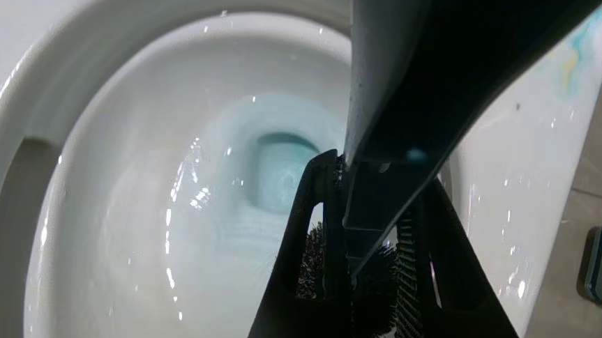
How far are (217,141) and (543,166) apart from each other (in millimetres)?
287

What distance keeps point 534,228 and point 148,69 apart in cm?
29.5

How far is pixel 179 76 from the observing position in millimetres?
377

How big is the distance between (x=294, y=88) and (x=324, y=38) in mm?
65

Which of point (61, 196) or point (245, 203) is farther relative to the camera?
point (245, 203)

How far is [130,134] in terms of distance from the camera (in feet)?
1.228

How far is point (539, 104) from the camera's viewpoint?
244 mm

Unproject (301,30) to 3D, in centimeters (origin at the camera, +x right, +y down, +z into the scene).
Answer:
(0.0, -10.3, 34.1)

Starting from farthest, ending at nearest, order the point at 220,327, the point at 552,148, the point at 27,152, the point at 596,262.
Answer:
the point at 596,262 > the point at 220,327 > the point at 27,152 > the point at 552,148

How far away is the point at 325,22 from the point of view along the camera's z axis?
33.3 cm

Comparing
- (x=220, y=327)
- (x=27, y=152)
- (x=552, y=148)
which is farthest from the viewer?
(x=220, y=327)

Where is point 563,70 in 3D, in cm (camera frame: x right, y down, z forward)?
(14.7, -5.6, 24.6)

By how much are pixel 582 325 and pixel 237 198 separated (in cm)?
50.1

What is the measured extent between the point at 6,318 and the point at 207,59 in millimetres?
234

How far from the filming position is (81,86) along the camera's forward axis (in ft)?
1.078

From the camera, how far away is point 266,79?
0.393m

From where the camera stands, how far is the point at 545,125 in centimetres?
24.2

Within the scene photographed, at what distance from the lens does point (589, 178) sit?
62.0cm

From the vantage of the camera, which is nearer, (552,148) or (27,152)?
(552,148)

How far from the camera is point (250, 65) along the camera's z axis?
381mm

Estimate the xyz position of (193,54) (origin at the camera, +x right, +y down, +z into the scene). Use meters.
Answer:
(-0.086, -0.092, 0.369)

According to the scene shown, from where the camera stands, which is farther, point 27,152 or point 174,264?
point 174,264

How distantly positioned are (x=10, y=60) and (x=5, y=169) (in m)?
0.068
